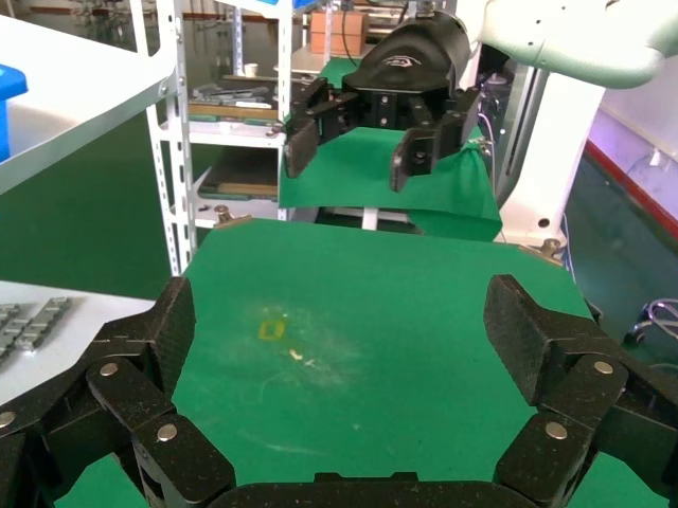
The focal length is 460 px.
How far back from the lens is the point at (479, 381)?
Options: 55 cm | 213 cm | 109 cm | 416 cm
55 cm
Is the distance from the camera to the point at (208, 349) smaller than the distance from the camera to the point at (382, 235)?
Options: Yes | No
Yes
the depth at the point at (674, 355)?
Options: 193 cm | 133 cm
193 cm
